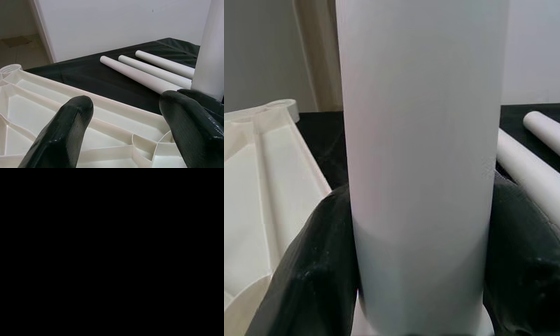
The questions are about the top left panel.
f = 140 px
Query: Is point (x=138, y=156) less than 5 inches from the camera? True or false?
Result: False.
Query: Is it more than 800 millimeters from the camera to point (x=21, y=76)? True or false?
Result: False.
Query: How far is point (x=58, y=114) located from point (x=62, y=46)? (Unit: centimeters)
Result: A straight line from point (x=58, y=114) to point (x=62, y=46) would be 58.5 centimeters long.
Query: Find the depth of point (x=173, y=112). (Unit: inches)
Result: Point (x=173, y=112) has a depth from the camera of 3.3 inches.
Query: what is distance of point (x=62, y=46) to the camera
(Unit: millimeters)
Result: Point (x=62, y=46) has a depth from the camera of 598 millimeters.
